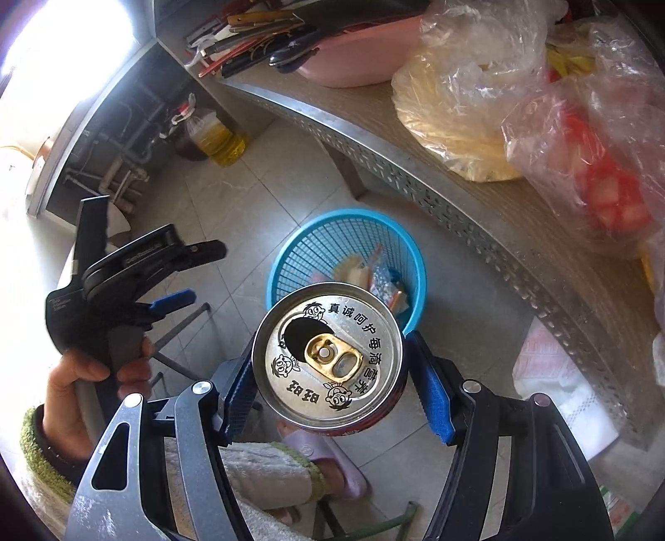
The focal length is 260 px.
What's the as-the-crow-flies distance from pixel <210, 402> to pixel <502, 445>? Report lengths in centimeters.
57.6 centimeters
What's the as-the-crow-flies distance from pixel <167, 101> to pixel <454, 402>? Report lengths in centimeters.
159.3 centimeters
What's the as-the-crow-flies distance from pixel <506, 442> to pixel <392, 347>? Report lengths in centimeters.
53.5 centimeters
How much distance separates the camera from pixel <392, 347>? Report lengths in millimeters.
91 millimeters
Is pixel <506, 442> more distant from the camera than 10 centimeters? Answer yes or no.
yes
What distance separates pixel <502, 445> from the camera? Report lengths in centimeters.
36.2 centimeters
